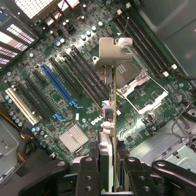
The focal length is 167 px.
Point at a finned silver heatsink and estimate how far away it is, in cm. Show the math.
Pixel: (74, 137)
Endpoints: (65, 146), (82, 131)
Apparent size = √((82 - 65)² + (146 - 131)²) = 23 px
Real size ≈ 4.5 cm
Depth = focal length × real size / apparent size = 167 × 4.5 / 23 = 32.7 cm
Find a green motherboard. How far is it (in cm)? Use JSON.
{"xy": [89, 40], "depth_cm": 32.1}
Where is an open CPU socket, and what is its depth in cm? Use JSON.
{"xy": [142, 90], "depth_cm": 32.8}
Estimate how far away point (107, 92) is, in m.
0.326
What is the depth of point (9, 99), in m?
0.324
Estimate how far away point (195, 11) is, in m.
0.199
